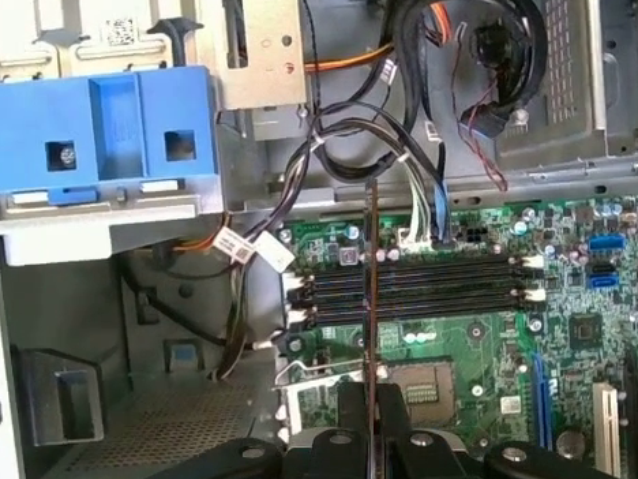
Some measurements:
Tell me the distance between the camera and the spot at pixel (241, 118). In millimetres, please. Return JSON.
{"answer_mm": 256}

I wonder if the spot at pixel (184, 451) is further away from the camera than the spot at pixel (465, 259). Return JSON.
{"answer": false}

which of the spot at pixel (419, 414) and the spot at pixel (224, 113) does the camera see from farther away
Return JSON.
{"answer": "spot at pixel (419, 414)"}

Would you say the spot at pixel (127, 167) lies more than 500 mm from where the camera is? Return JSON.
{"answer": false}

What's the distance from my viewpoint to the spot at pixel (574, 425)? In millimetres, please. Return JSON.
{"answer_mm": 352}

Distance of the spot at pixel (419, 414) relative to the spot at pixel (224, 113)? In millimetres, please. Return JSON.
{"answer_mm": 240}

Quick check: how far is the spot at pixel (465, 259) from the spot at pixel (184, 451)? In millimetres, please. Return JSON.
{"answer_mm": 199}

